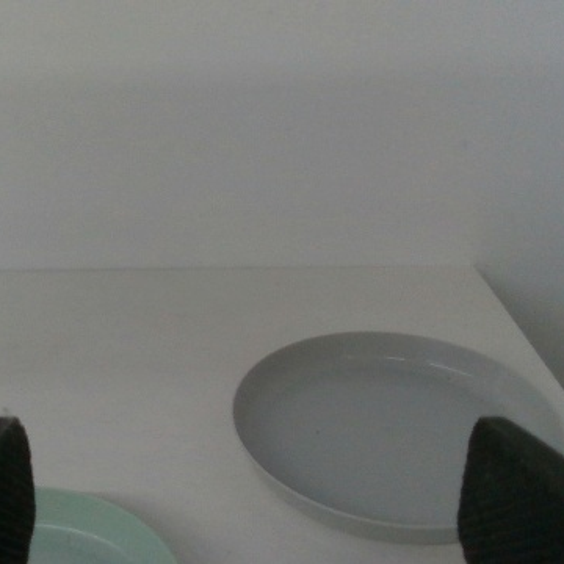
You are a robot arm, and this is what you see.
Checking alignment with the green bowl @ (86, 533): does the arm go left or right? Left.
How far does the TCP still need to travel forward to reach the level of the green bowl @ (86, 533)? 185 millimeters.
